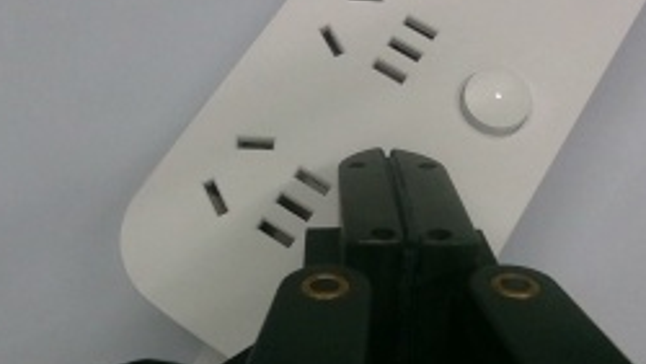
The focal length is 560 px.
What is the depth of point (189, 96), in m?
0.153
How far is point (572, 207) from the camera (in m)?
0.149
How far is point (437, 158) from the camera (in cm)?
12.2
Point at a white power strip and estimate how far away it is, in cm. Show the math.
Pixel: (437, 42)
Opposite edges: (285, 4), (530, 197)
Span in pixels = sqrt((530 - 285)^2 + (197 - 4)^2) = 312 px
Actual span ≈ 7.1 cm
Depth = focal length * actual span / span in pixels = 560 * 7.1 / 312 = 12.7 cm
